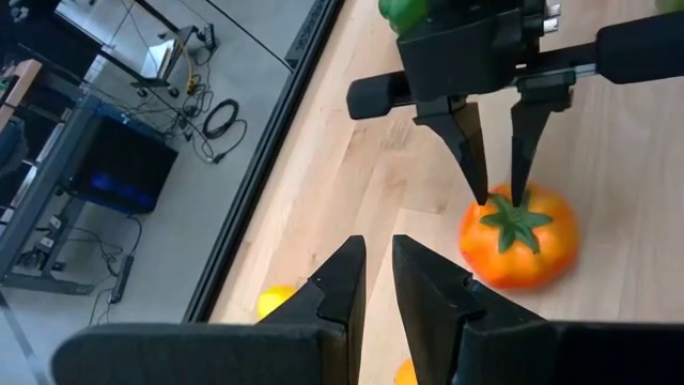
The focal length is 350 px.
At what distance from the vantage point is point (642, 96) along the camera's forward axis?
281 mm

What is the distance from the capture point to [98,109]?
209.7 centimetres

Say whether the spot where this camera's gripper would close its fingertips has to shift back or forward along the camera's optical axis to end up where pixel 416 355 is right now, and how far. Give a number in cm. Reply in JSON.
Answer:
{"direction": "back", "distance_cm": 2.8}

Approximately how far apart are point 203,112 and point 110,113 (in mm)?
542

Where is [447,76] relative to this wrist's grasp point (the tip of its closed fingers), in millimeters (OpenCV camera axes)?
(39, -77, 57)

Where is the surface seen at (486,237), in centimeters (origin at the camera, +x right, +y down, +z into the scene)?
(10.1, 3.0, 24.5)

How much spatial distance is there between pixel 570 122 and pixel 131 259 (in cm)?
245.5

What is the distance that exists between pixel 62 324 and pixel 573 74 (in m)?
3.081

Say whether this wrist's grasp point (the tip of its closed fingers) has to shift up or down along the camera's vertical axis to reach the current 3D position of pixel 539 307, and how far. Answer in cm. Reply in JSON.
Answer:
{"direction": "down", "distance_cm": 6.7}

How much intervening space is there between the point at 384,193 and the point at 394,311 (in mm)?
124

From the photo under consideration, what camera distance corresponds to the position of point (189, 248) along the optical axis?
1.895 meters

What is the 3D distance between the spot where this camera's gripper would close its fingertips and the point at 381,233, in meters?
0.252

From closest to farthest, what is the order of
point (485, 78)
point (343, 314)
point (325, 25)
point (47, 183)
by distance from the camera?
point (343, 314)
point (485, 78)
point (325, 25)
point (47, 183)

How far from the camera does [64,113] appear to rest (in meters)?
2.184

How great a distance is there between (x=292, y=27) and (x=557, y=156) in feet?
7.296

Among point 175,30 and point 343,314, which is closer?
point 343,314

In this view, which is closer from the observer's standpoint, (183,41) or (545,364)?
(545,364)

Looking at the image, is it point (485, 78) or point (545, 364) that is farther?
point (485, 78)

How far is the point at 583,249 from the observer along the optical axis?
0.865 feet

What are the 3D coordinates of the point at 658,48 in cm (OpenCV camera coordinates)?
(14.1, -6.6, 15.4)

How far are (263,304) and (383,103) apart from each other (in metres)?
0.231

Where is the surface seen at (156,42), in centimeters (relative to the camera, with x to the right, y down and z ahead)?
(-158.6, -129.6, 289.3)

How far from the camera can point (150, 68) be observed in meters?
2.689

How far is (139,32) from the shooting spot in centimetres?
304.9

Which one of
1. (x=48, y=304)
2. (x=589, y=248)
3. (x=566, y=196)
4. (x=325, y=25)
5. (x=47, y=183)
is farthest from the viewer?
(x=48, y=304)

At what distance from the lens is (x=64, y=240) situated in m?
2.261

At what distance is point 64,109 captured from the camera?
213.2 cm
